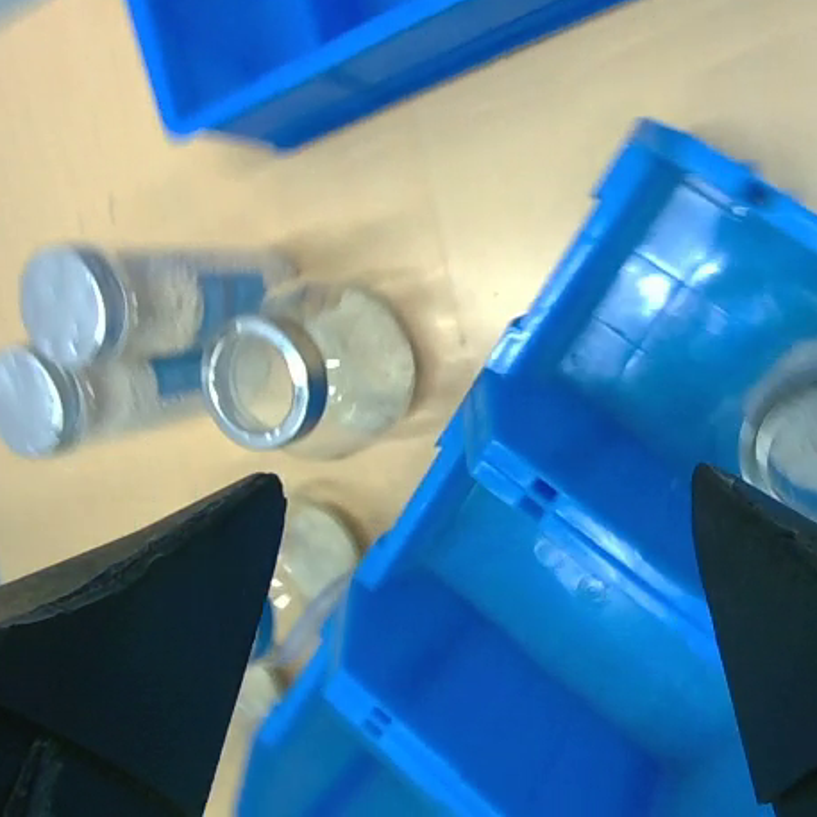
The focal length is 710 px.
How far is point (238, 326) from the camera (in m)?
0.35
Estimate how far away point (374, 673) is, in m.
0.35
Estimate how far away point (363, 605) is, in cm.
38.3
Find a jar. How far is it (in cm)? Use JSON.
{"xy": [95, 306], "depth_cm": 31.8}
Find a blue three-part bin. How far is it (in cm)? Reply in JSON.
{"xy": [515, 664], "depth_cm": 41.2}
